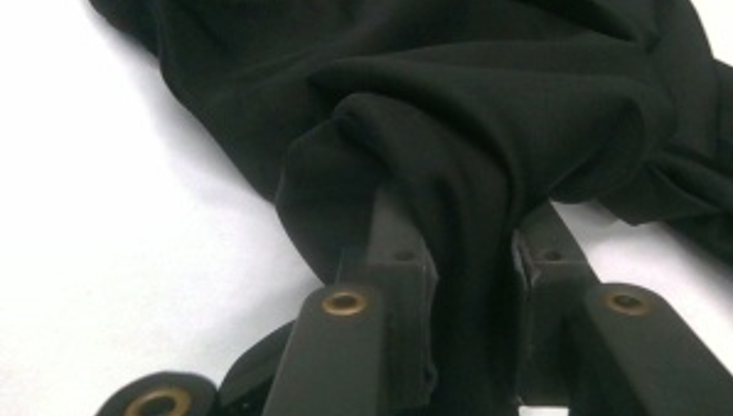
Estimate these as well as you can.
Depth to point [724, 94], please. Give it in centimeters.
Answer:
23.8
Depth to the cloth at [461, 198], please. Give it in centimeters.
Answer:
9.2
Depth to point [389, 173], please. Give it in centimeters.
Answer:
10.6
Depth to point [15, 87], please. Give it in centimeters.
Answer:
17.7
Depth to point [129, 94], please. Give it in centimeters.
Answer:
18.6
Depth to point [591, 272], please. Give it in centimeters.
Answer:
7.8
